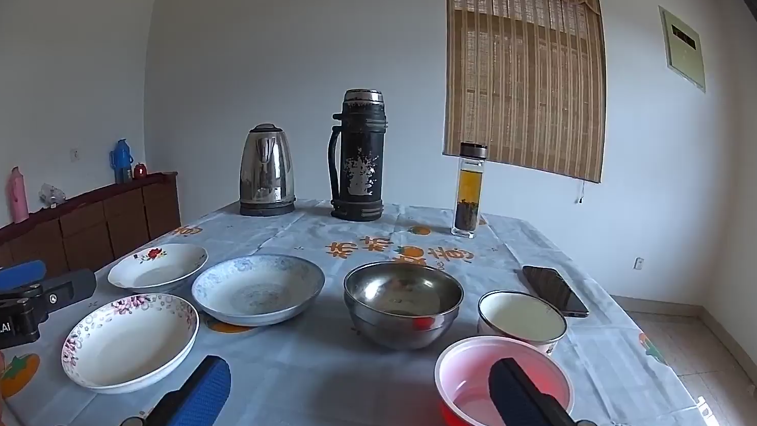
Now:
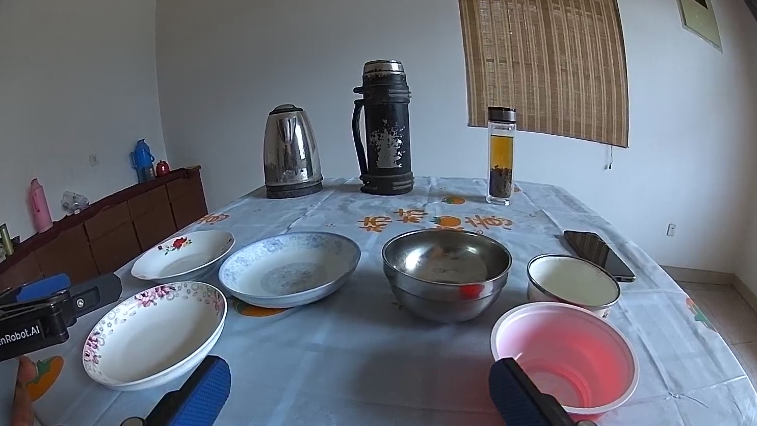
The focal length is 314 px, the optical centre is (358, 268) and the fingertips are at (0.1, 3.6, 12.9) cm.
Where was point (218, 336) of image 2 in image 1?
[190, 348]
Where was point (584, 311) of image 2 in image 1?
[528, 346]
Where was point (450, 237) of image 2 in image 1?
[409, 270]
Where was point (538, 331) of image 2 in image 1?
[480, 363]
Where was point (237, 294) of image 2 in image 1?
[207, 309]
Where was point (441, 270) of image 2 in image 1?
[397, 301]
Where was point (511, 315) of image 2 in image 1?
[457, 347]
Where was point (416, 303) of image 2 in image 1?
[372, 331]
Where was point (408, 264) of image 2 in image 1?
[368, 293]
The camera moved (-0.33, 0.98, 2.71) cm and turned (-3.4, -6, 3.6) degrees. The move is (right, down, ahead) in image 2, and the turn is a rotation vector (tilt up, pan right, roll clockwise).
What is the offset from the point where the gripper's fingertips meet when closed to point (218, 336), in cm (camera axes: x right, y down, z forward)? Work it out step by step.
Same point in image 1: (190, 348)
Lens distortion: too large to triangulate
Depth by eye ~ 25.7 cm
Right of the camera ~ -12.6 cm
Down from the camera ~ 6.1 cm
From the fingertips = (right, down, depth) - fingertips = (-12.6, 6.1, 25.7) - (0.1, 3.6, 12.9) = (-12.7, 2.5, 12.8) cm
Would the fingertips close on that exact spot? no
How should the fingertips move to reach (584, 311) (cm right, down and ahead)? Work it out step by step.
Same point in image 1: (528, 346)
Lens distortion: too large to triangulate
Depth by eye ~ 20.3 cm
Right of the camera ~ 18.3 cm
Down from the camera ~ 3.5 cm
From the fingertips = (right, down, depth) - fingertips = (18.3, 3.5, 20.3) - (0.1, 3.6, 12.9) = (18.2, -0.1, 7.4) cm
Would the fingertips close on that exact spot? no
